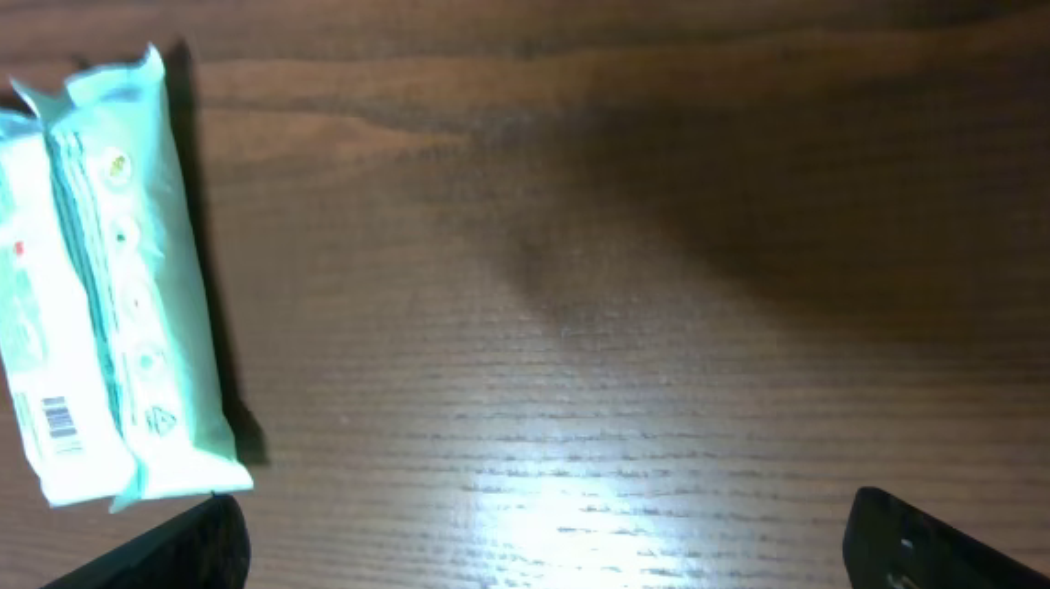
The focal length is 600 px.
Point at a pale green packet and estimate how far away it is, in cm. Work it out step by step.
Pixel: (70, 173)
Endpoints: (57, 98), (142, 498)
Span in the image = √((142 - 57)² + (498 - 98)²) = 409 px
Physical span ≈ 12.7 cm
Distance from the camera = focal length × physical span / span in the image = 600 × 12.7 / 409 = 18.6 cm
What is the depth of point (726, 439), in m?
0.15
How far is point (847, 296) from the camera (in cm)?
14.3
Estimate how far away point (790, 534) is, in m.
0.15
